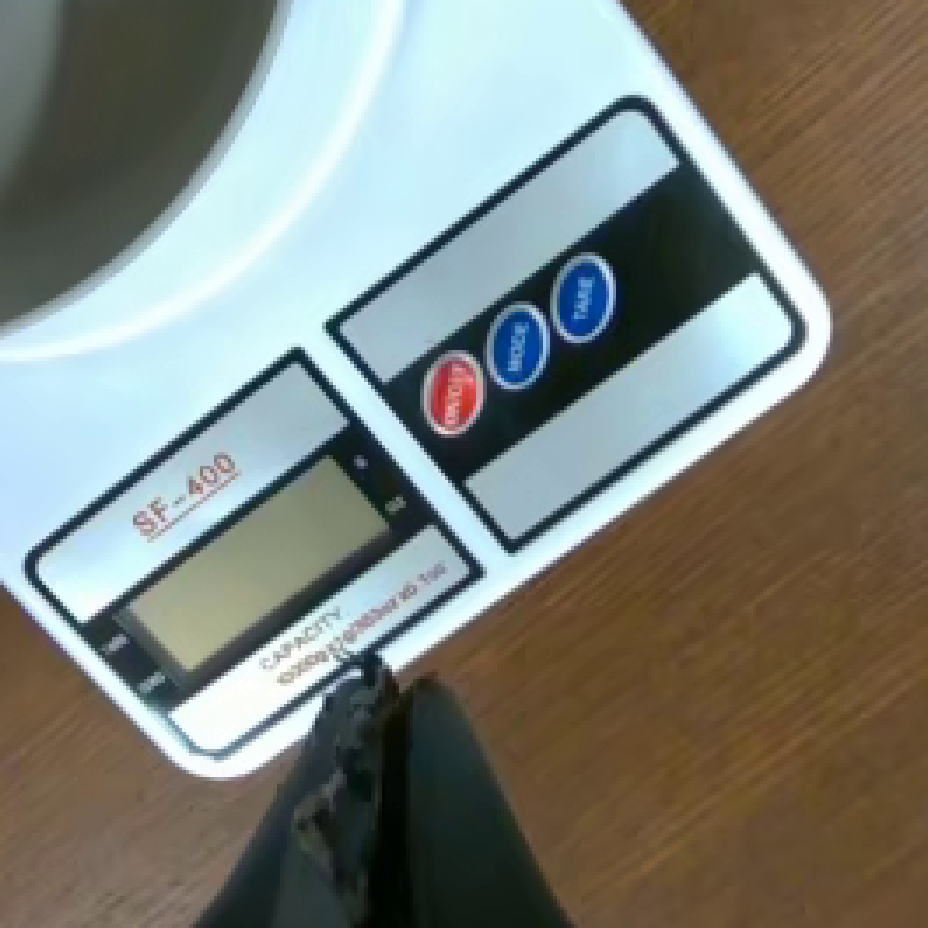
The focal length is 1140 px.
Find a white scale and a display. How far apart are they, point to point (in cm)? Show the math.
White scale: pixel (471, 306), depth: about 20.1 cm
Display: pixel (316, 520), depth: about 21.1 cm
Difference across the image: about 4.8 cm
Depth difference = 21.1 - 20.1 = 1.0 cm
Distance = sqrt(difference across the image^2 + depth difference^2) = sqrt(4.8^2 + 1.0^2) = 4.9 cm
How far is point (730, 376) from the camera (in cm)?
20.5
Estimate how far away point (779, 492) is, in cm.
22.3
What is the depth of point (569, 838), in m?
0.237
